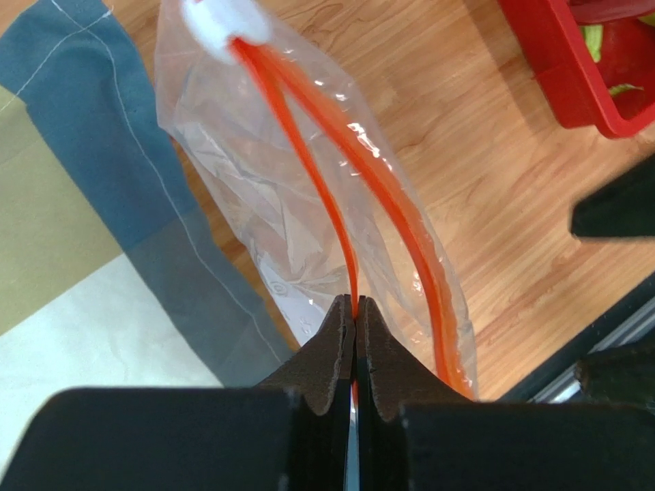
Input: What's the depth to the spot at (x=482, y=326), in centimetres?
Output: That's 40.9 centimetres.
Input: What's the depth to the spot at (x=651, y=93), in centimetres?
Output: That's 35.0 centimetres.
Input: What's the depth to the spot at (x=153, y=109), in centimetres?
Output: That's 28.4 centimetres.
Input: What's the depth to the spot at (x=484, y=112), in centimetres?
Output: That's 38.9 centimetres.
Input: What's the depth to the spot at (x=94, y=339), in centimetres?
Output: That's 23.3 centimetres.
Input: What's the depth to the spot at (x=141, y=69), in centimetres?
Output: That's 27.2 centimetres.
